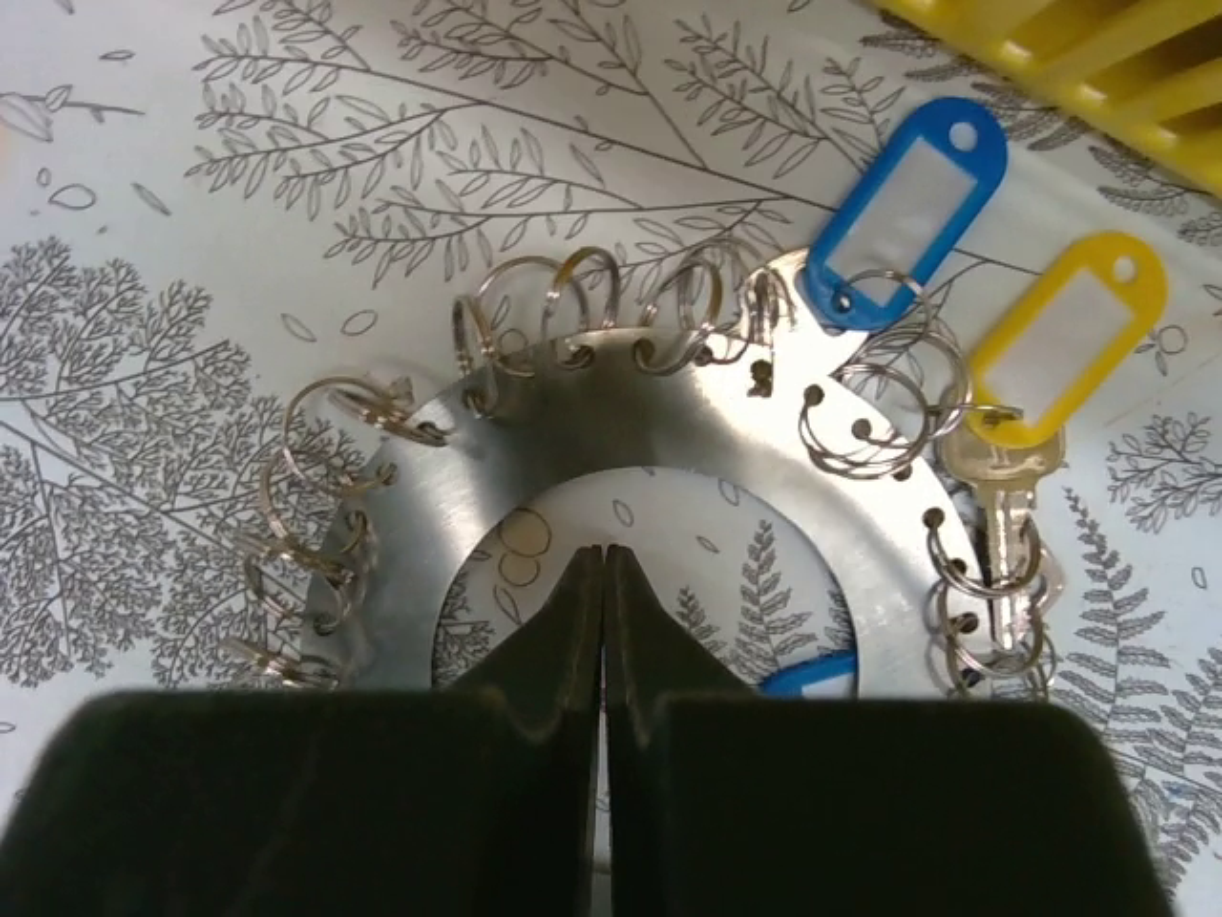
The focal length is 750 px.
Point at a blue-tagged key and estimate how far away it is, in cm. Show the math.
Pixel: (940, 167)
Edges: (825, 323), (984, 108)
Apparent size = √((984 − 825)² + (323 − 108)²) = 267 px
Real size ≈ 5.0 cm
Depth = focal length × real size ÷ apparent size = 750 × 5.0 ÷ 267 = 14.0 cm
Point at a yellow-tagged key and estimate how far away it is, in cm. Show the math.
Pixel: (1083, 316)
Edges: (976, 430), (1149, 246)
Apparent size = √((1149 − 976)² + (430 − 246)²) = 253 px
Real size ≈ 4.9 cm
Depth = focal length × real size ÷ apparent size = 750 × 4.9 ÷ 253 = 14.5 cm
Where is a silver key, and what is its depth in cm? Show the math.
Pixel: (1003, 476)
Edges: (998, 644), (1001, 447)
Apparent size = √((1001 − 998)² + (644 − 447)²) = 197 px
Real size ≈ 4.2 cm
Depth = focal length × real size ÷ apparent size = 750 × 4.2 ÷ 197 = 16.0 cm
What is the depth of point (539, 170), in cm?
14.4
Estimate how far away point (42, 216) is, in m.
0.144
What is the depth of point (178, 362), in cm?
14.8
